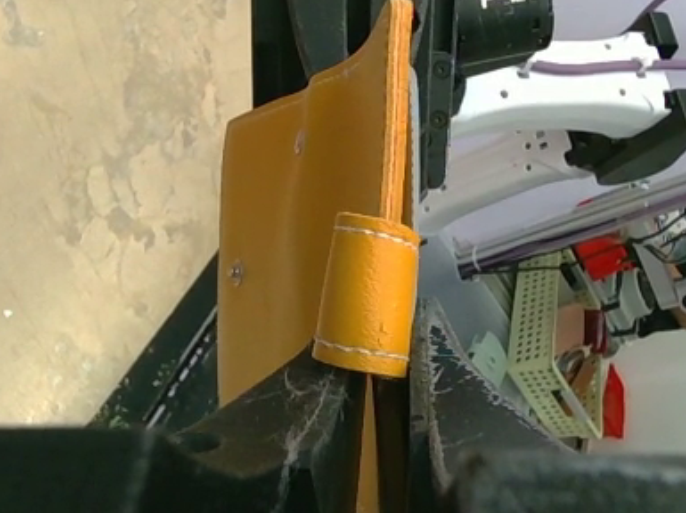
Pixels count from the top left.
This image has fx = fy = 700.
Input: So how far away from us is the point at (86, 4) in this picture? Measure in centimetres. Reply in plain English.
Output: The z-distance from the camera to the point at (86, 4) is 64.3 cm.
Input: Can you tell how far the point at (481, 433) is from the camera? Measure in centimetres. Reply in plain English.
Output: Relative to the camera, the point at (481, 433) sits at a depth of 7.8 cm.
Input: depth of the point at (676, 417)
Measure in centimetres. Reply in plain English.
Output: The point at (676, 417) is at a depth of 301.5 cm.
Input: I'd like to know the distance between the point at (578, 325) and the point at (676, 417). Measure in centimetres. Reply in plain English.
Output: The actual distance between the point at (578, 325) and the point at (676, 417) is close to 224.1 cm.
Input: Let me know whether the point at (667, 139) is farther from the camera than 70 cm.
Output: Nope
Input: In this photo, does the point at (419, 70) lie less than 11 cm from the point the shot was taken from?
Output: Nope
